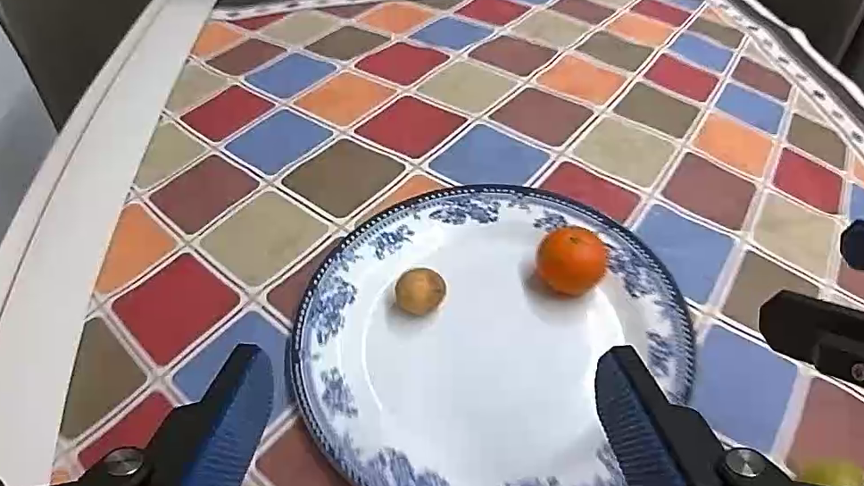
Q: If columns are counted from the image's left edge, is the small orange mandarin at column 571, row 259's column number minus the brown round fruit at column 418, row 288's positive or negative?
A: positive
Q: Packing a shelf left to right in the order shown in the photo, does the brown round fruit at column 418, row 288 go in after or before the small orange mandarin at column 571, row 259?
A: before
